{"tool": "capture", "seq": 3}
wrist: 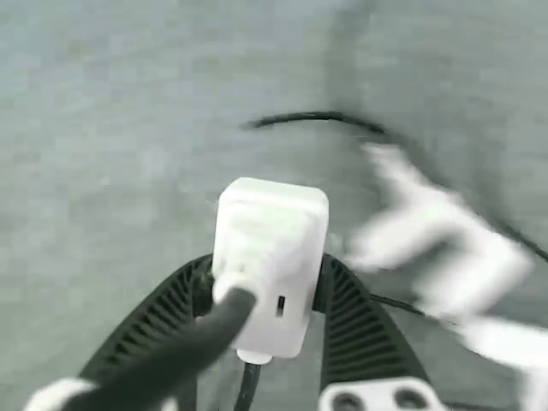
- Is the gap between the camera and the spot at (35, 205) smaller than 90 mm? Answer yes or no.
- no
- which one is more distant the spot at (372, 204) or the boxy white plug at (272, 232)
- the spot at (372, 204)
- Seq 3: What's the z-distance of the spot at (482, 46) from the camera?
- 239 mm
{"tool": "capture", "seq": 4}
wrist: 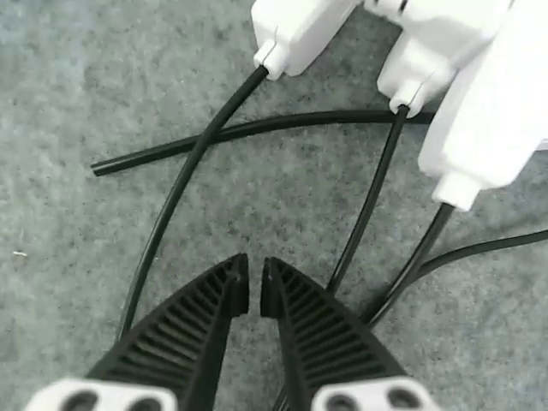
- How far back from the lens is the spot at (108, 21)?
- 137 mm
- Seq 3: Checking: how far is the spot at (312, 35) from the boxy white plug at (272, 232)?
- 161 mm
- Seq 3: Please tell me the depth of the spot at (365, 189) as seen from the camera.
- 229 mm
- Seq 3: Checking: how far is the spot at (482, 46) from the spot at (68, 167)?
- 256 mm
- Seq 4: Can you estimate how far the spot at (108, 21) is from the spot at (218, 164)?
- 64 mm
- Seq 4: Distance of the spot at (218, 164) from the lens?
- 137 mm
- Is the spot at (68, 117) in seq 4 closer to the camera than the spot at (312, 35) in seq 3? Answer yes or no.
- yes
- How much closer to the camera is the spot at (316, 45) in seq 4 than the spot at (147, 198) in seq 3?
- 93 mm
